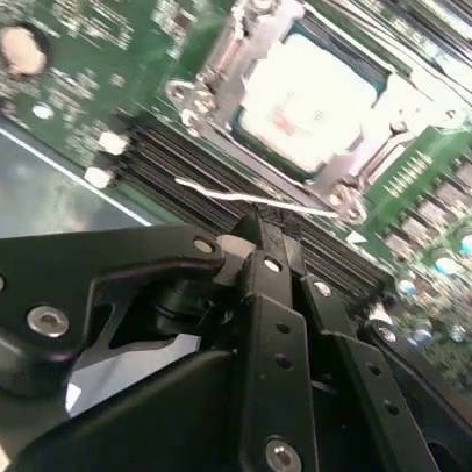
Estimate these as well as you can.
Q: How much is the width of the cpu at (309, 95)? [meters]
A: 0.044 meters
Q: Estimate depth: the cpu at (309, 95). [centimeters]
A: 17.5 centimeters
